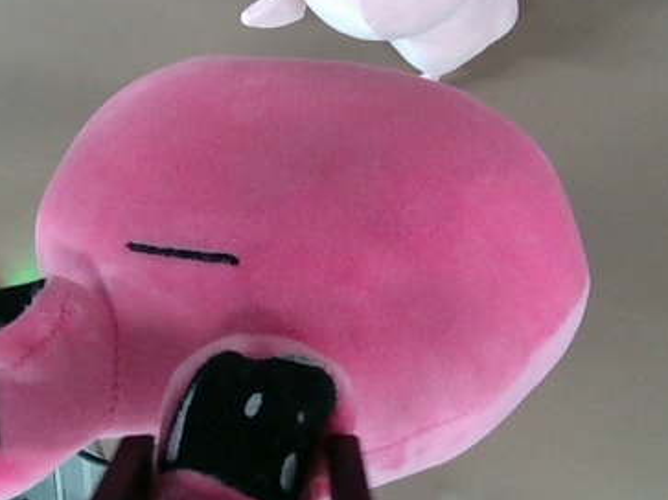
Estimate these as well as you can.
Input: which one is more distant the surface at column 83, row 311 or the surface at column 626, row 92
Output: the surface at column 626, row 92
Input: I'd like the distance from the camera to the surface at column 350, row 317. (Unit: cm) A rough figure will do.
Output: 19 centimetres
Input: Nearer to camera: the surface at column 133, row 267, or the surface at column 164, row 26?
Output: the surface at column 133, row 267
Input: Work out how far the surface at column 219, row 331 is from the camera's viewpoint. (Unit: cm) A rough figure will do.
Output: 19 centimetres
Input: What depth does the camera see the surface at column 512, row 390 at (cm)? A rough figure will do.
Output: 20 centimetres
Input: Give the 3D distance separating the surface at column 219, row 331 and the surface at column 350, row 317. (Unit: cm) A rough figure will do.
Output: 3 centimetres
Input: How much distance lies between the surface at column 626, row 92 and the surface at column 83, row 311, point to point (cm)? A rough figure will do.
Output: 43 centimetres
